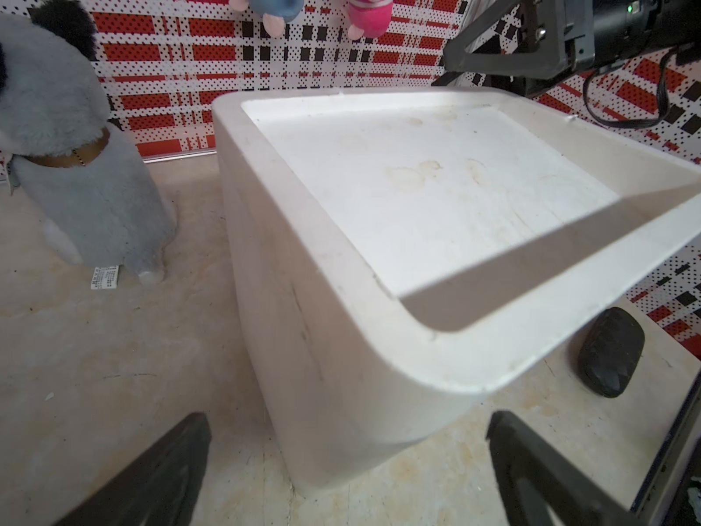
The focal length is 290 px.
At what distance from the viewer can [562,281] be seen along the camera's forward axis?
9.6 cm

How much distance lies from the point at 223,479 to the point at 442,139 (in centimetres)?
32.2

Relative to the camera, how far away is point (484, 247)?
142mm

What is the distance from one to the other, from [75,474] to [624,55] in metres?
0.550

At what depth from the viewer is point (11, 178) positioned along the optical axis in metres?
0.297

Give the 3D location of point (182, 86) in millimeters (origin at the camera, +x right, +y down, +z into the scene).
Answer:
(-286, -281, 496)

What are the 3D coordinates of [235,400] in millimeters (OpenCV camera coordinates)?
(-118, 133, 304)

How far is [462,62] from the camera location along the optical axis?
225mm

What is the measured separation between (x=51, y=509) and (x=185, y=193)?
37.2 cm

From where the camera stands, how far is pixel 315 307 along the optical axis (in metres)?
0.093

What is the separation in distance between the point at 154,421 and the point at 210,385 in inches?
2.10

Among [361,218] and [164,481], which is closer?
[164,481]

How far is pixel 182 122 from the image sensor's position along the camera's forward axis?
53.5cm

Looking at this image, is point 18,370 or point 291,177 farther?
point 18,370

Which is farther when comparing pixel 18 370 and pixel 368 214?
pixel 18 370

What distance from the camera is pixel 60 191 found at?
0.295 meters

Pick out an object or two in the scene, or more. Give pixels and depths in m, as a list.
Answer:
- plush toy [73, 200]: 0.300 m

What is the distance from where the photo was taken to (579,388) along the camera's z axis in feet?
1.321
